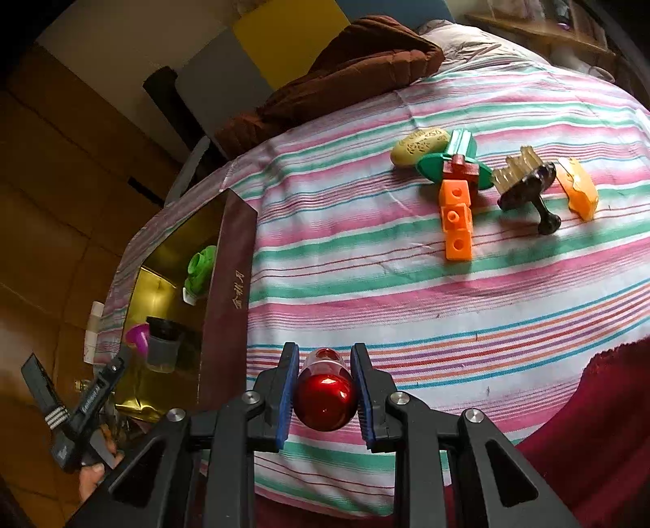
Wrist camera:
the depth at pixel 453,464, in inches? I'd estimate 2.3 inches.
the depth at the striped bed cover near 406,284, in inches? I'd estimate 7.2 inches.
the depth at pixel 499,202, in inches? I'd estimate 6.1 inches.
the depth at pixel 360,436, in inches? I'd estimate 5.7 inches.
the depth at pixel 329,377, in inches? I'd estimate 3.7 inches.
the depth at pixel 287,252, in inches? I'd estimate 10.0 inches.
